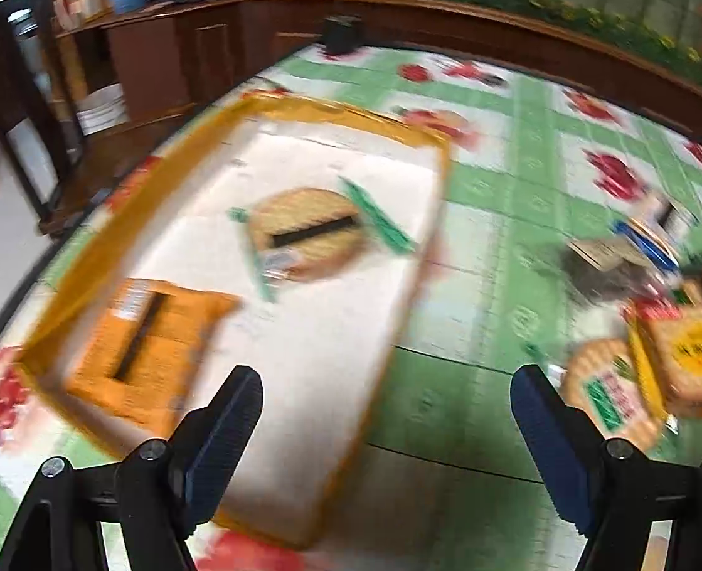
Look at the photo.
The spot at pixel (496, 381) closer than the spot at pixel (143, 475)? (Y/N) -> N
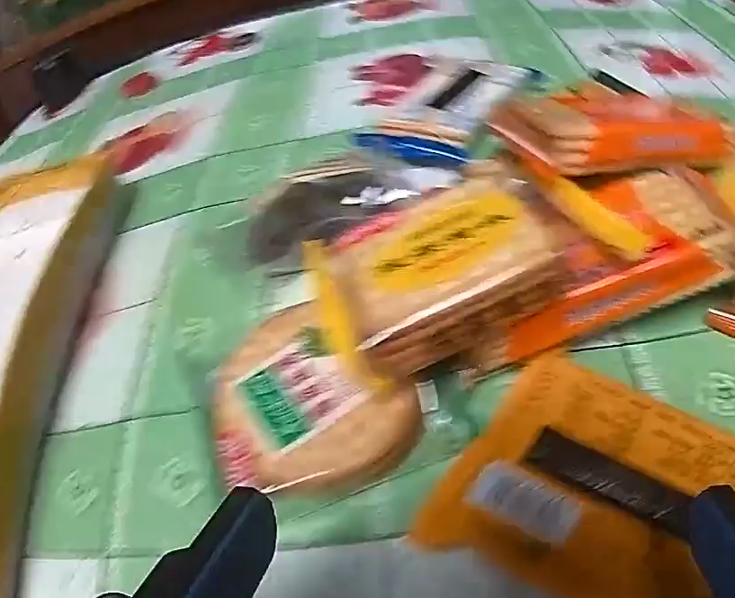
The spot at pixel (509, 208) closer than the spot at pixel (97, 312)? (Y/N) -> Y
